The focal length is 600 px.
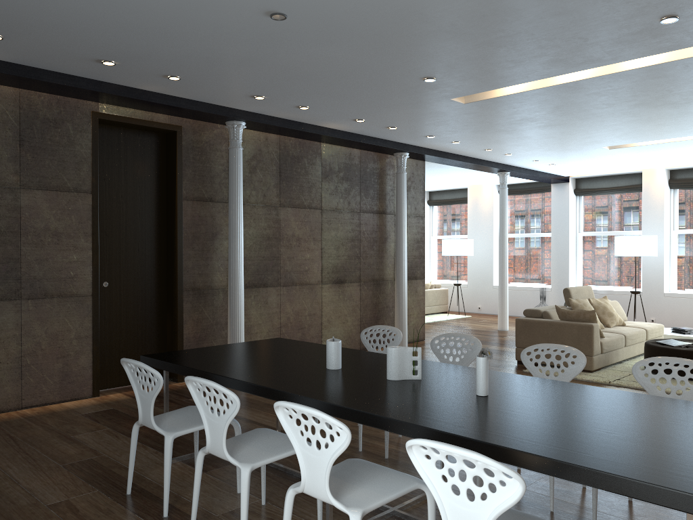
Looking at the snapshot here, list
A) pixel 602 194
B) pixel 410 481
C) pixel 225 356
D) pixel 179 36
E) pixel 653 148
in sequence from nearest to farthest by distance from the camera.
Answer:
pixel 410 481 → pixel 225 356 → pixel 179 36 → pixel 653 148 → pixel 602 194

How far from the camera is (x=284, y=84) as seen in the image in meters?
5.63

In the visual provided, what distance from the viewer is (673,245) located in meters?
11.4

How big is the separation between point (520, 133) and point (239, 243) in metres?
3.95

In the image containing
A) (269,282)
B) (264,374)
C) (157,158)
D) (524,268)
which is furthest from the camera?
(524,268)

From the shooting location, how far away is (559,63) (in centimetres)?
501

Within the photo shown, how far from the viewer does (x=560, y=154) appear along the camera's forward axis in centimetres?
963

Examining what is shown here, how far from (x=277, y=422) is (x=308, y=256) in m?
3.46

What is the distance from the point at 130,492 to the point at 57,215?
3109 millimetres

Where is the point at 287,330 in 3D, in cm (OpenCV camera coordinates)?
(-75, 89, 767)

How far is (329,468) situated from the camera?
91.1 inches

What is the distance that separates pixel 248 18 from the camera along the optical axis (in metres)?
4.04

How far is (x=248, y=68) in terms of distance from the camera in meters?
5.12

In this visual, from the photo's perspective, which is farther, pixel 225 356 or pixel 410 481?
pixel 225 356

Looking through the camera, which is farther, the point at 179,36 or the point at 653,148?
the point at 653,148

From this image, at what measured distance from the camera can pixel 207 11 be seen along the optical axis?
12.9ft

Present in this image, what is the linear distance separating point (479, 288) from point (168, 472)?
11.6 metres

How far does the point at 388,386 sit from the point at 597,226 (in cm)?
1073

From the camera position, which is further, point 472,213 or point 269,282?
point 472,213

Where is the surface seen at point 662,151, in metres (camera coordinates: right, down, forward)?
(4.91, -1.69, 9.31)

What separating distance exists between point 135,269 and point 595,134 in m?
6.06

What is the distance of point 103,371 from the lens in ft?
20.4

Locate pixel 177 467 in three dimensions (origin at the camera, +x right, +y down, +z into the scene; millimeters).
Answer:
(-1117, 1373, 3971)
